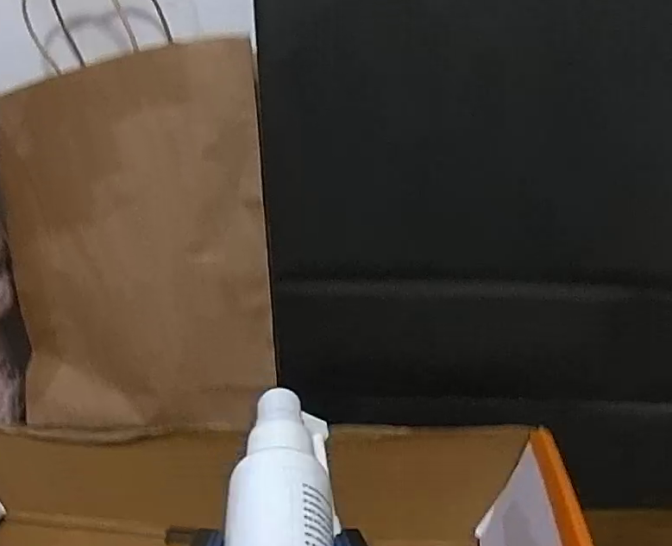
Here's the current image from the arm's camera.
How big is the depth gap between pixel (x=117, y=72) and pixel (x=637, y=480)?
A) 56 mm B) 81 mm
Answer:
A)
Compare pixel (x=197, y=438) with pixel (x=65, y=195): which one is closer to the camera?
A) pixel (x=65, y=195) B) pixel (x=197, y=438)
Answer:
B)
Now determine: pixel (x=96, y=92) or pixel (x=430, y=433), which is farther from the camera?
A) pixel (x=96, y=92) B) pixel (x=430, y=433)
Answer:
A)
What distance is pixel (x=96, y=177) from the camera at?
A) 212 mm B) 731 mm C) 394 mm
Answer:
C)
